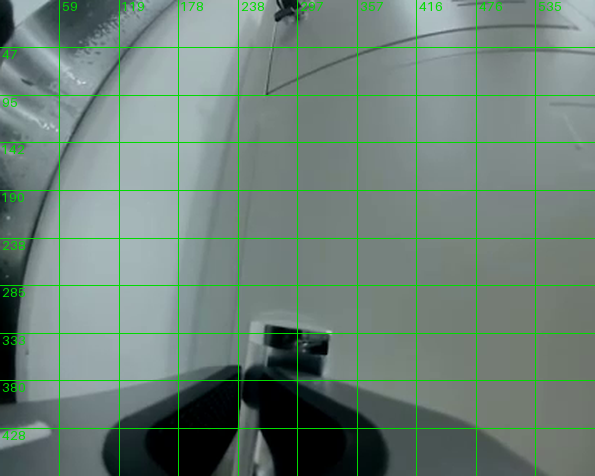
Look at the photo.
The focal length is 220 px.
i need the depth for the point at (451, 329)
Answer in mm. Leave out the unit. 70
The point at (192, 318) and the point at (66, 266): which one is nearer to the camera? point at (66, 266)
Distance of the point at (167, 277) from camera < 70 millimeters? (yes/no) No.
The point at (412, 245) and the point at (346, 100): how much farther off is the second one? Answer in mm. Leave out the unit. 41
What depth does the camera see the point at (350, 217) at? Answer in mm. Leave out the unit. 103
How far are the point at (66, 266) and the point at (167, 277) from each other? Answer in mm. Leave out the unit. 64
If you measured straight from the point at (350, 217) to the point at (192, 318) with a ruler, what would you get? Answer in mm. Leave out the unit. 125
